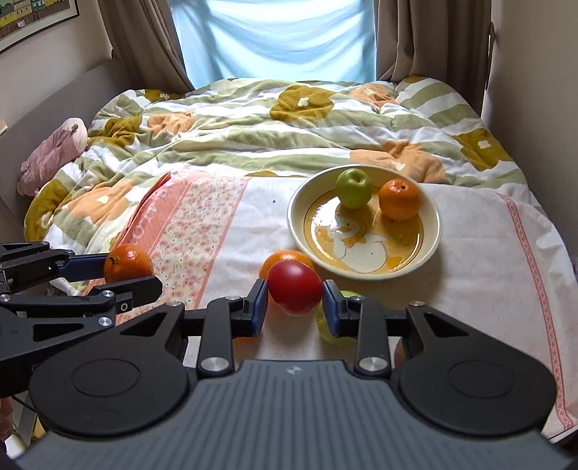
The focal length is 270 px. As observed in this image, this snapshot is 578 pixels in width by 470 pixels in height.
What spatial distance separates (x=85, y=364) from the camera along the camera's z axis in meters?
0.044

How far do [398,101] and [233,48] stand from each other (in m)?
0.990

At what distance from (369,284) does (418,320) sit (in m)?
0.229

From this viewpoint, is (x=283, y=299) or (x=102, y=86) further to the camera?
(x=102, y=86)

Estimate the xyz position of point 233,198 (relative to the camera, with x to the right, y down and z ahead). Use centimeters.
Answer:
(-9.4, -3.7, 42.2)

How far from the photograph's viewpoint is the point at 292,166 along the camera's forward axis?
75.9 centimetres

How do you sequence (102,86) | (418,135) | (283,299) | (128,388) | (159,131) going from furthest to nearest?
(102,86) > (159,131) > (418,135) > (283,299) > (128,388)

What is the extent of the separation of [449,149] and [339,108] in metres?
0.401

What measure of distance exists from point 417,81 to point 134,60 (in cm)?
157.8

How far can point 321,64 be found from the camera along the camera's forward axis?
1333mm

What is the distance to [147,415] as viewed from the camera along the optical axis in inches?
1.41

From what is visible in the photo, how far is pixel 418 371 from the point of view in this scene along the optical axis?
50 mm

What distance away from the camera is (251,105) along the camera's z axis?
40.46 inches

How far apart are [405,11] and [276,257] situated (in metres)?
1.199

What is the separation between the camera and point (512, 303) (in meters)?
0.241

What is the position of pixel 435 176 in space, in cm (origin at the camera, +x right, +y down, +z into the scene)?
(39.7, -12.5, 66.6)

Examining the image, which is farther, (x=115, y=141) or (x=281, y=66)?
(x=281, y=66)

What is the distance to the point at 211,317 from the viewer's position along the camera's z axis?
0.274 feet

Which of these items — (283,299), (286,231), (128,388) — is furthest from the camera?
(286,231)

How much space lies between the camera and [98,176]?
81.0 cm

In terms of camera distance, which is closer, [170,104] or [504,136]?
[504,136]

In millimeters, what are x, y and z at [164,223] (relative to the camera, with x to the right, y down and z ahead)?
(-205, 2, 399)

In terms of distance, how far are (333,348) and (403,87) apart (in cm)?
119.4
